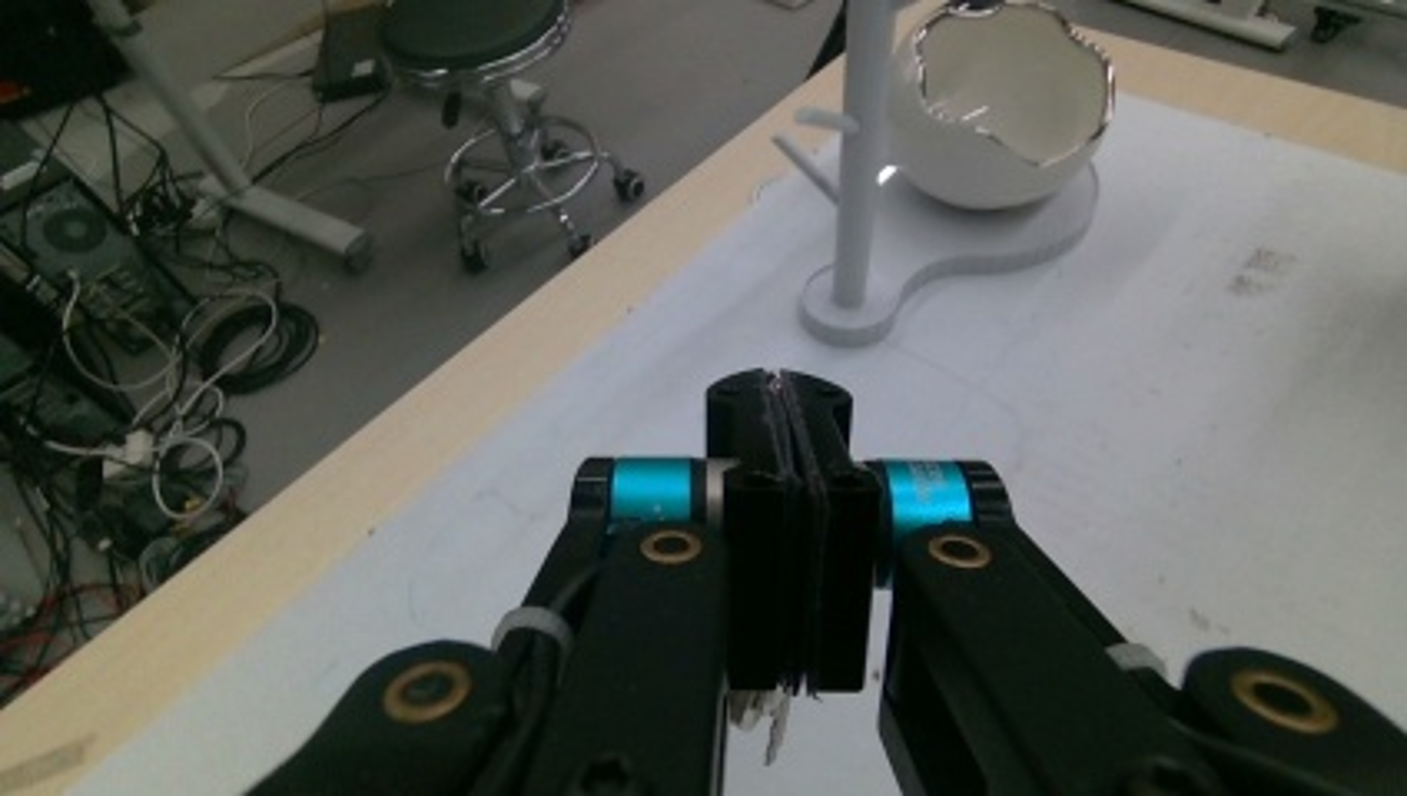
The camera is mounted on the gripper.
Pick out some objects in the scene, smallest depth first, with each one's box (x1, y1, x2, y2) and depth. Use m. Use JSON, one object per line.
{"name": "white mug tree stand", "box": [773, 0, 1098, 345], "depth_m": 0.460}
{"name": "white ceramic bowl", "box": [889, 0, 1115, 209], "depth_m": 0.481}
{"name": "black round stool", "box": [382, 0, 644, 272], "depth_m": 1.396}

